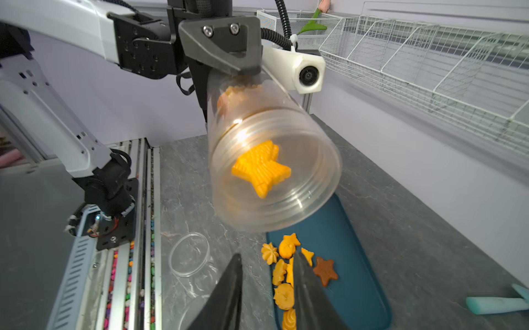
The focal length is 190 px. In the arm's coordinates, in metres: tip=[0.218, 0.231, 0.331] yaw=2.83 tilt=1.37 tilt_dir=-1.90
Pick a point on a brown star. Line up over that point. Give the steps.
Brown star: pixel (324, 271)
Where the gripper would land: below the picture
Error right in the picture: about 0.136 m
Error up in the picture: about 0.125 m
Picture right, in the arm's axes = (cos(yaw), sin(yaw)) = (cos(2.83), sin(2.83)) = (-0.952, 0.307)
Picture up, in the arm's axes = (-sin(yaw), cos(yaw)) = (-0.307, -0.952)
Move = error right * picture right + error up * picture up = 0.136 * (-0.952, 0.307) + 0.125 * (-0.307, -0.952) = (-0.168, -0.077) m
New position = tip + move = (0.218, 0.231) + (-0.168, -0.077) = (0.050, 0.154) m
Distance to move = sqrt((-0.168)^2 + (-0.077)^2) = 0.185 m
Lined up already (within 0.02 m)? 0.185 >= 0.02, so no
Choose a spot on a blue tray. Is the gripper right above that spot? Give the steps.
Blue tray: pixel (326, 234)
Where the gripper would land: below the picture
Error right in the picture: about 0.166 m
Error up in the picture: about 0.212 m
Picture right, in the arm's axes = (cos(yaw), sin(yaw)) = (cos(2.83), sin(2.83)) = (-0.952, 0.307)
Picture up, in the arm's axes = (-sin(yaw), cos(yaw)) = (-0.307, -0.952)
Move = error right * picture right + error up * picture up = 0.166 * (-0.952, 0.307) + 0.212 * (-0.307, -0.952) = (-0.223, -0.151) m
New position = tip + move = (0.218, 0.231) + (-0.223, -0.151) = (-0.005, 0.080) m
Distance to move = sqrt((-0.223)^2 + (-0.151)^2) = 0.269 m
Lined up (within 0.02 m)? 0.269 >= 0.02, so no
